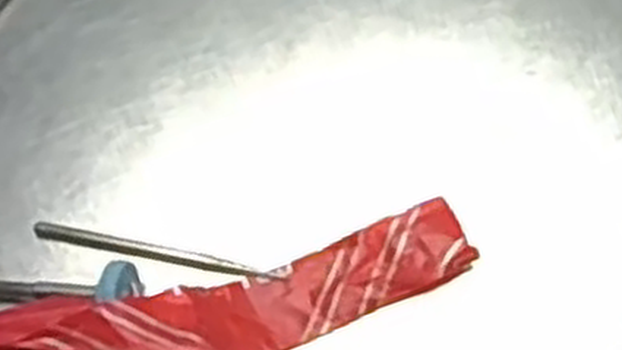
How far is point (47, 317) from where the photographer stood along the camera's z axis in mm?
170

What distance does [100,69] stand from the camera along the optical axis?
0.33m

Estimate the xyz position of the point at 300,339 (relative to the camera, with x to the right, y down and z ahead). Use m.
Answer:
(-0.002, 0.027, 0.177)

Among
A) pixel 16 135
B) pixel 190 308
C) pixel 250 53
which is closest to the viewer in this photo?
pixel 190 308

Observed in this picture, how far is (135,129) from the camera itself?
0.34 meters

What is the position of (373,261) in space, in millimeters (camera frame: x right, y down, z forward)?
(11, 14, 180)

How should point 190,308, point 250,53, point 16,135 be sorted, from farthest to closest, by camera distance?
point 250,53
point 16,135
point 190,308

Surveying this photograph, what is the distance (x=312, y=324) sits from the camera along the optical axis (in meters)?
0.18

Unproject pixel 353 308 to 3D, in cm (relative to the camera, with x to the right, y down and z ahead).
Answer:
(0.7, 2.2, 17.9)

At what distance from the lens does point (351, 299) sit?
0.18 m

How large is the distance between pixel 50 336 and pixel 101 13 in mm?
183

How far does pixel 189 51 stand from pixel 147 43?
0.046ft

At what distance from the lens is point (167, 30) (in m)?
0.34

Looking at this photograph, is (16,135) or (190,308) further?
(16,135)

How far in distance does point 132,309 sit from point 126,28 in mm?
183

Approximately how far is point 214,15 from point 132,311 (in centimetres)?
19.3

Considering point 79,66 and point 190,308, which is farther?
point 79,66

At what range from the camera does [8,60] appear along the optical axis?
0.32m

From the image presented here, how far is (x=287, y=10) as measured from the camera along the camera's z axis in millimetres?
355

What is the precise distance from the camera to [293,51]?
358 mm

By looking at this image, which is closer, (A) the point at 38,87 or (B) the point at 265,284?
(B) the point at 265,284

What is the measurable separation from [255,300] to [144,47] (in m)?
0.18
